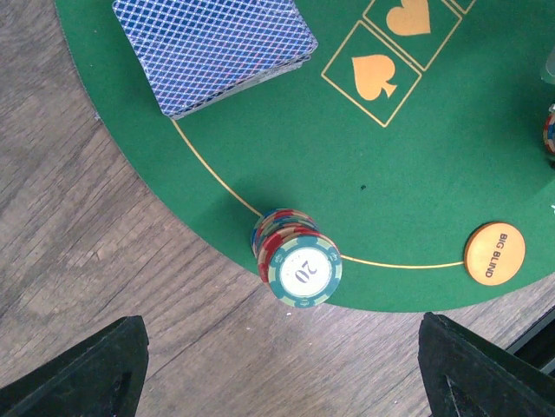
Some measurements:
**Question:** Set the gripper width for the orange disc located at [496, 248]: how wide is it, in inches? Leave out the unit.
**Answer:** 1.9

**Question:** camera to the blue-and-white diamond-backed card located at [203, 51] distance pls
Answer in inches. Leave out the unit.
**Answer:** 6.8

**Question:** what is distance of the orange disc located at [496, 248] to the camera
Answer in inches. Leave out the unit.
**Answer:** 10.0

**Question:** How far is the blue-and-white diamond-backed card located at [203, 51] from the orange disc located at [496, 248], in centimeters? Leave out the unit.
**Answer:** 24.3

